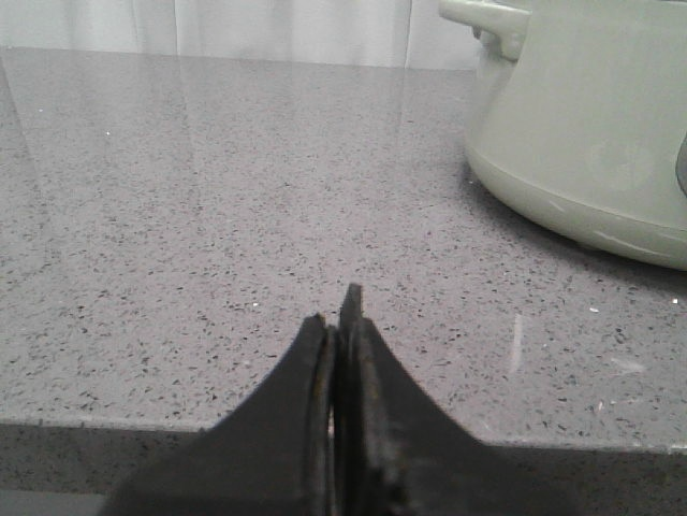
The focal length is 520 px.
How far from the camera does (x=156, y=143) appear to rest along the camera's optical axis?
428 mm

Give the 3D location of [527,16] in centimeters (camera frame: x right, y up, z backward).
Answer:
(9.3, 11.1, -27.1)

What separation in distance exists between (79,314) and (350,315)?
0.520ft

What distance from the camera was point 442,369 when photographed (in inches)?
8.28

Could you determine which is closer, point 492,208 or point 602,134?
point 602,134

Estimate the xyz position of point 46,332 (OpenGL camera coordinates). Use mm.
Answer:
(-123, -41, -220)

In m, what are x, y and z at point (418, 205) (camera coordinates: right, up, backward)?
(0.048, 0.019, -0.345)

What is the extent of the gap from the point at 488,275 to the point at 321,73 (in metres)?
0.488

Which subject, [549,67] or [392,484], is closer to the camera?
[392,484]

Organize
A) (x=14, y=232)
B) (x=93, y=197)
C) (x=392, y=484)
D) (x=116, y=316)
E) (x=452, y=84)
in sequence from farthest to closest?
(x=452, y=84) > (x=93, y=197) > (x=14, y=232) > (x=116, y=316) > (x=392, y=484)

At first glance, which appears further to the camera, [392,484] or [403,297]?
[403,297]

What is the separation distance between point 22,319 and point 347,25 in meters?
0.606

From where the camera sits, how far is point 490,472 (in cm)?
6.1

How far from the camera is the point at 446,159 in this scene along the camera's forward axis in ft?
1.395

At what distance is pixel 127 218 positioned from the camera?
31.2 centimetres

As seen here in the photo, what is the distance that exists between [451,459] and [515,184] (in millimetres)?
250

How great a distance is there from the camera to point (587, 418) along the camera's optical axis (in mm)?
192

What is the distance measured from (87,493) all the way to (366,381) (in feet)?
0.515

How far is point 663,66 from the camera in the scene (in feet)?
0.743

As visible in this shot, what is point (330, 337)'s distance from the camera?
11.9 cm

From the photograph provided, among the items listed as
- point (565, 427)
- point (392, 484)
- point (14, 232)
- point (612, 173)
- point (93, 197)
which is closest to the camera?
point (392, 484)

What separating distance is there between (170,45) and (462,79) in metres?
0.403

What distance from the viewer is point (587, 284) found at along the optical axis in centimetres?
27.0
